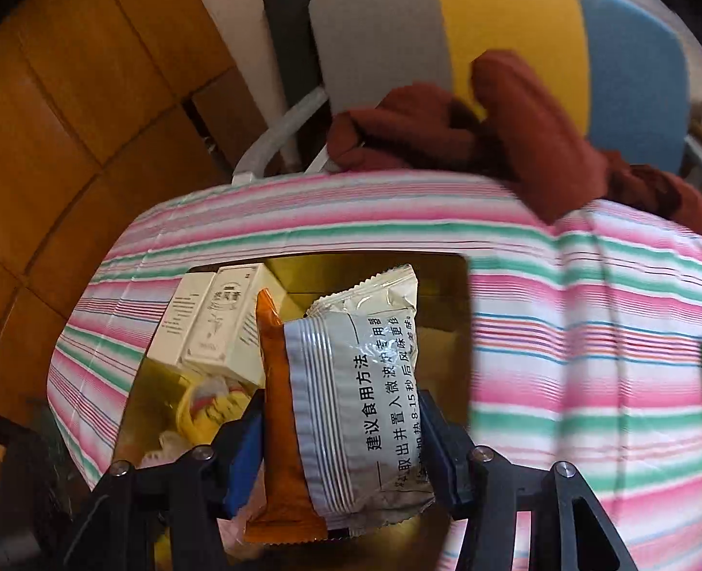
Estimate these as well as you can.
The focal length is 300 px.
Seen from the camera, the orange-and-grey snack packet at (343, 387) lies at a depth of 3.7 inches.
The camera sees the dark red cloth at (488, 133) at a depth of 12.0 inches.
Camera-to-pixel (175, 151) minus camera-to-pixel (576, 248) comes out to 23.3 inches.
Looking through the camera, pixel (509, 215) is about 10.9 inches away.
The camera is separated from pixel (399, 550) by 5.3 inches.
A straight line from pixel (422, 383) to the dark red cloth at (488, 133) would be 11.9 inches long.
